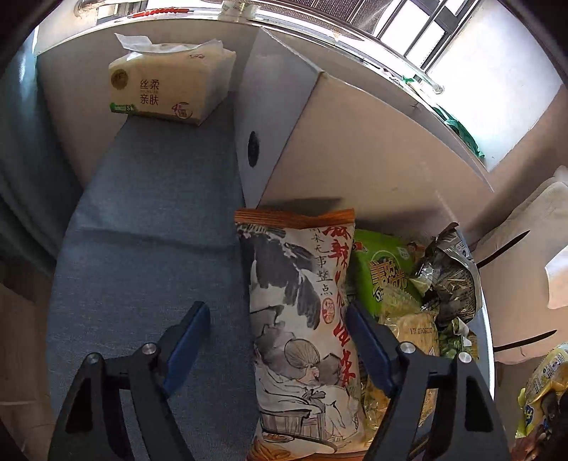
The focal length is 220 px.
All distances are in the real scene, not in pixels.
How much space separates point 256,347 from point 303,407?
3.7 cm

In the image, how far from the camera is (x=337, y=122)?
8.9 centimetres

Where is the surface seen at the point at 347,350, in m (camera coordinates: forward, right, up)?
(0.099, 0.034, -0.054)

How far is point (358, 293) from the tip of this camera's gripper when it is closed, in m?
0.051

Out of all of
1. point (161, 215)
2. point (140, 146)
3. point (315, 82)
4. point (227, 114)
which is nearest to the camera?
point (315, 82)

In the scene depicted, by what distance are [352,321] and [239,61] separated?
0.994 feet

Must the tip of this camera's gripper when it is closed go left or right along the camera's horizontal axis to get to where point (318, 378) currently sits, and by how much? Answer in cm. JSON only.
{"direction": "right", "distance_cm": 1.7}

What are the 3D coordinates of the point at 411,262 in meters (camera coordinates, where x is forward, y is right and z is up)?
(0.162, 0.113, -0.015)

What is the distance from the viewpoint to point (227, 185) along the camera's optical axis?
173mm

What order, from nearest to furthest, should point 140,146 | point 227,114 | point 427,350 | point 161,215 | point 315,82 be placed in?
point 315,82, point 427,350, point 161,215, point 140,146, point 227,114

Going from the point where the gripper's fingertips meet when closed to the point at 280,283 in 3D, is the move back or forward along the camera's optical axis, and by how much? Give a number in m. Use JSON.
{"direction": "back", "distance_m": 0.028}

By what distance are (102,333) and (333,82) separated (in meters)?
0.178

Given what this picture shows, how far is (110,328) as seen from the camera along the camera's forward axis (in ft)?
0.309

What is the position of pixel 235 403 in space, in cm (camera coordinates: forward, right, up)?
(10.0, -2.6, -9.2)

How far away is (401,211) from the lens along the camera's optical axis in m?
0.163

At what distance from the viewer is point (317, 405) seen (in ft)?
0.248

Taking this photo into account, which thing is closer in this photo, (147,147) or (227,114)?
(147,147)

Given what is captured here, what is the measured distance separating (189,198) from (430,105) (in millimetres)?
710

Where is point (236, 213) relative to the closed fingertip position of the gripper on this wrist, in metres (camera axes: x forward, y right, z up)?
(0.011, -0.028, 0.056)

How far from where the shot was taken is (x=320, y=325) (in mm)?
94

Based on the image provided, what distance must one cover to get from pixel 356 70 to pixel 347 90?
0.749 ft

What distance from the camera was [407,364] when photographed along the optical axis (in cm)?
6.2

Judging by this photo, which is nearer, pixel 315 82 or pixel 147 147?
pixel 315 82

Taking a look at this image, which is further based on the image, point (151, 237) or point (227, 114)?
point (227, 114)

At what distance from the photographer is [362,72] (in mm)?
212

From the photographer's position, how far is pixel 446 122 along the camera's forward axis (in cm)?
38.4

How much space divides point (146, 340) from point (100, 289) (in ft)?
0.148
